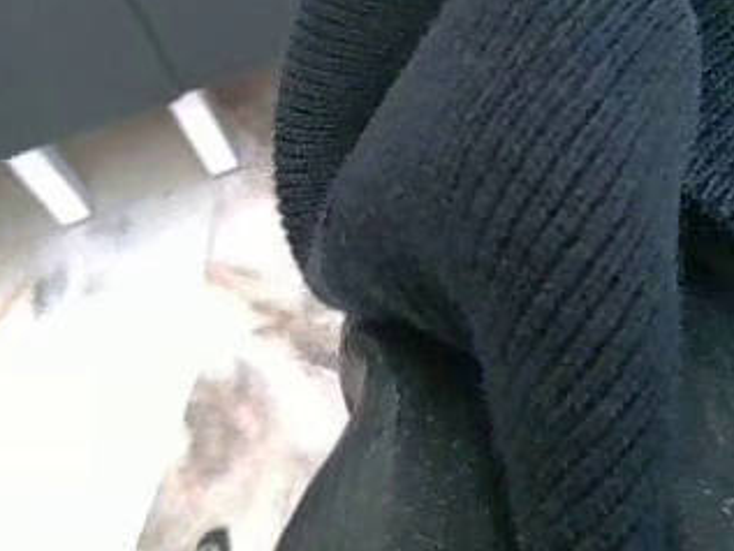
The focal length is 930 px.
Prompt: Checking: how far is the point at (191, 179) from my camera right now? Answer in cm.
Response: About 112.9 cm.

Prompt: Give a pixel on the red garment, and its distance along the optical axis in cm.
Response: This image doesn't seem to have a red garment in it.

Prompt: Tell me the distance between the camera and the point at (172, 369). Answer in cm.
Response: About 98.5 cm.

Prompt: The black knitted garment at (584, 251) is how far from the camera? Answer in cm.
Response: About 5.5 cm.

